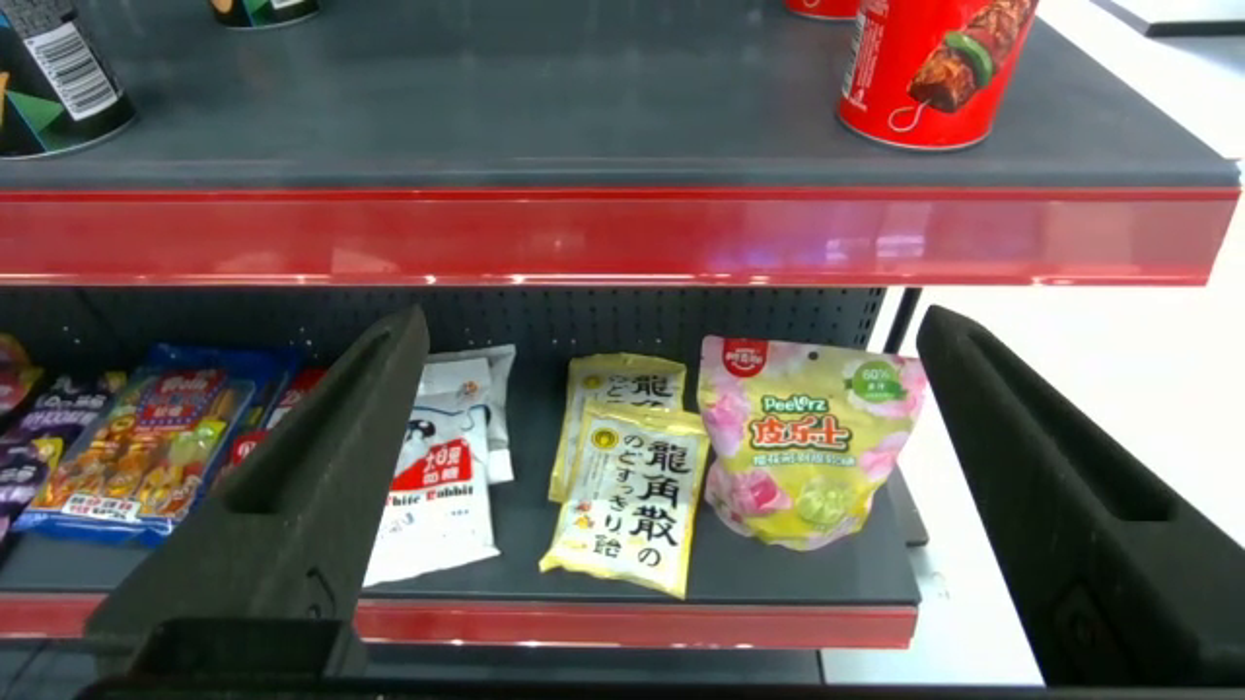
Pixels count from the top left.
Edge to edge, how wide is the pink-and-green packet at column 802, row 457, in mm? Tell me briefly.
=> Around 156 millimeters, I'd say.
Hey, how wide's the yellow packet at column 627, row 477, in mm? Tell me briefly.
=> About 127 millimeters, judging by the image.
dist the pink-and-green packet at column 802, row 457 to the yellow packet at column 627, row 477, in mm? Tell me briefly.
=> roughly 173 millimeters
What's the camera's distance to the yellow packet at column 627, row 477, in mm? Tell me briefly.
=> About 629 millimeters.
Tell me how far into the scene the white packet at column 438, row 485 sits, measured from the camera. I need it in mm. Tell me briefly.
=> About 612 millimeters from the camera.
